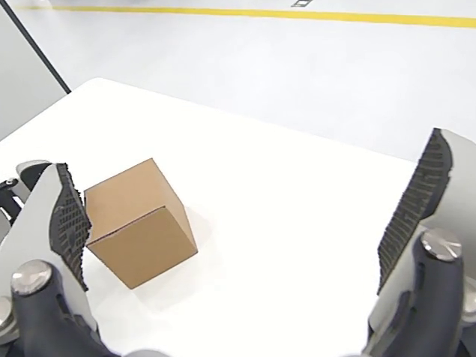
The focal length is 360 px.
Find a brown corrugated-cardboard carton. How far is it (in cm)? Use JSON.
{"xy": [142, 234], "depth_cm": 34.0}
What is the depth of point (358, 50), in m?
1.787
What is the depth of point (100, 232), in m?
0.329
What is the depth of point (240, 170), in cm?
46.6
